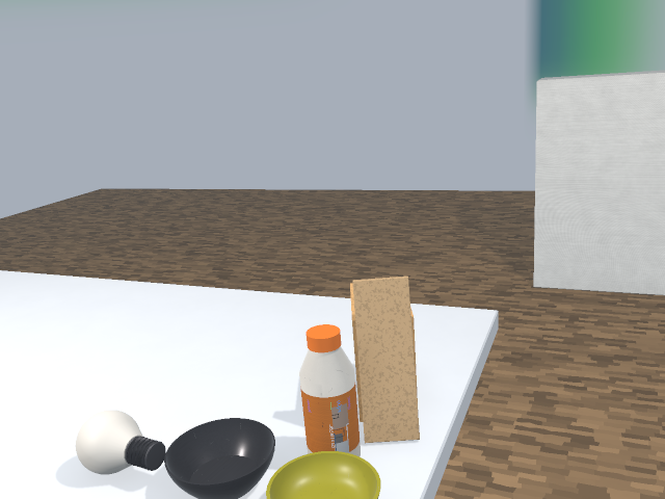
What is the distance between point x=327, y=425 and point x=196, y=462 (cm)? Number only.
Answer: 13.0
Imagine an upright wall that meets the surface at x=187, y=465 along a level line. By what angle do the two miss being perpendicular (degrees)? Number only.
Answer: 54
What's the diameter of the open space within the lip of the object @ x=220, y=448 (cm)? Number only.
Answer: 9.3
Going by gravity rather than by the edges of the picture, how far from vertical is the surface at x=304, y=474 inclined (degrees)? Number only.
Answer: 45
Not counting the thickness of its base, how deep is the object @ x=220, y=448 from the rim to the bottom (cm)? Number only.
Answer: 2.9
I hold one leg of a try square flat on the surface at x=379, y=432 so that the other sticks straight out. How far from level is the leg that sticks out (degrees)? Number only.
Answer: 15
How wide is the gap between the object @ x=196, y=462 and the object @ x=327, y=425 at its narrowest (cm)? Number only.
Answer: 2.9
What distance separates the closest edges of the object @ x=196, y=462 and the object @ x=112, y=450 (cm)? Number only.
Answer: 0.7
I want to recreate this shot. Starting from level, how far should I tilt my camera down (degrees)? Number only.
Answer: 17
